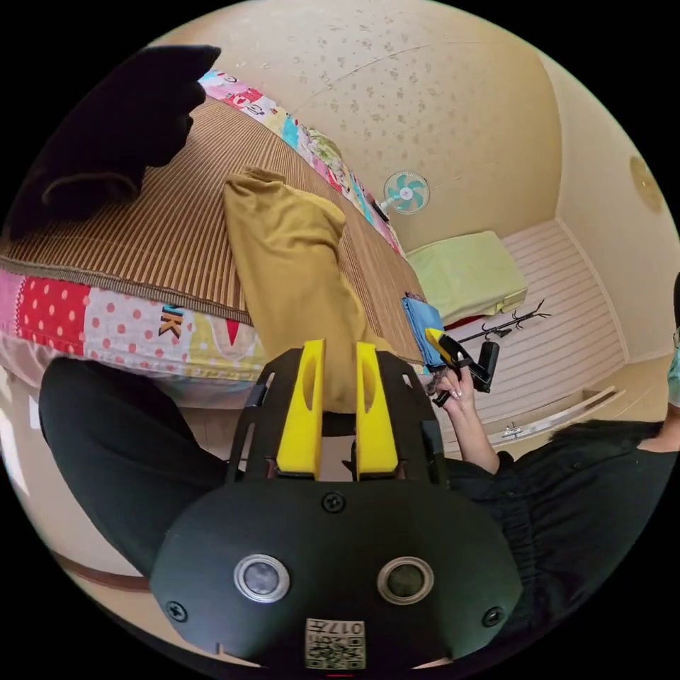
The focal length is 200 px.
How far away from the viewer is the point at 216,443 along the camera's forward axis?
2.462 ft

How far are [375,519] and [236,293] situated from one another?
30.7 centimetres

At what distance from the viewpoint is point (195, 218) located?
232 millimetres

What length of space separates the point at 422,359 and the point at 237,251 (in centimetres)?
91.2

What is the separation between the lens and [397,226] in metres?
2.191

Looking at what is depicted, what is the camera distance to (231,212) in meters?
0.267

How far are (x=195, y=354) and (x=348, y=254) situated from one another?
61.0 centimetres

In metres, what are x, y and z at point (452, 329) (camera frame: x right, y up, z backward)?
(1.720, 0.284, -2.877)

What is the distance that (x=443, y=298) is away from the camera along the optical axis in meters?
2.389

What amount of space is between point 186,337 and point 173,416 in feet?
0.471

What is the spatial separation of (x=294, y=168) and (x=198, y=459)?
981 mm

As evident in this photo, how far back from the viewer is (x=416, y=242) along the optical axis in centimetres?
251.6

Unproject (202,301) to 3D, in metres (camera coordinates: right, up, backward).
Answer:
(-0.180, 0.059, -0.217)

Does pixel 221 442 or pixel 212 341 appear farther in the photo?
pixel 221 442

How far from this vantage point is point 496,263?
2.094 meters

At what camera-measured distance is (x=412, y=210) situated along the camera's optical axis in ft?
5.256

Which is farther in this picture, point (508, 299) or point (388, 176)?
point (508, 299)

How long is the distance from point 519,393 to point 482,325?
1.121 m

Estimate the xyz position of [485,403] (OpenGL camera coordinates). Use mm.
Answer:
(2030, -798, -2366)

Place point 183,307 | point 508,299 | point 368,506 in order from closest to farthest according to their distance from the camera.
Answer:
point 368,506 < point 183,307 < point 508,299

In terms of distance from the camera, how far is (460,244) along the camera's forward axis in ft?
7.659

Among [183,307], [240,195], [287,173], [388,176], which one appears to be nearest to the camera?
[183,307]

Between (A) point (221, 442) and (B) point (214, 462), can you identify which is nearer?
(B) point (214, 462)
